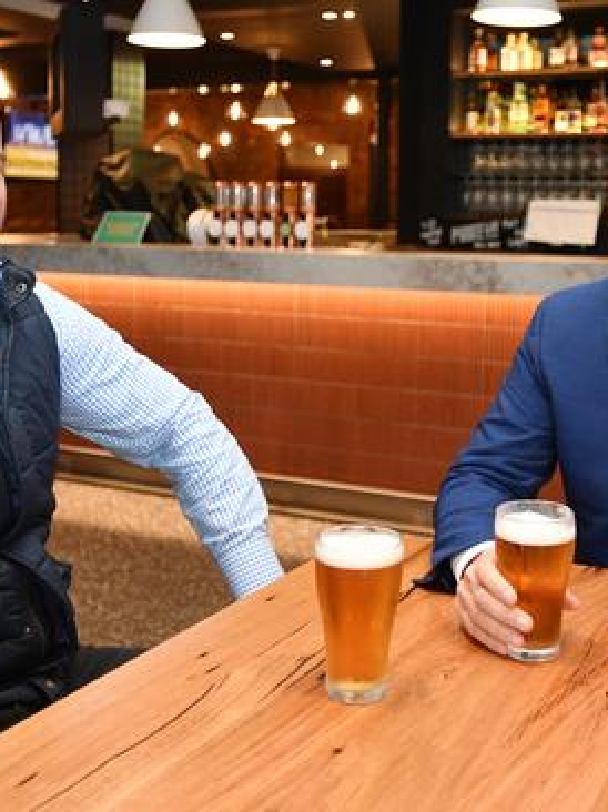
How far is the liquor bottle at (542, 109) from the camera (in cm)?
710.2
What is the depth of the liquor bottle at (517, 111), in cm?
714.8
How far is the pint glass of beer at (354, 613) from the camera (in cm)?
112.2
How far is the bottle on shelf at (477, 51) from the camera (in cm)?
719.5
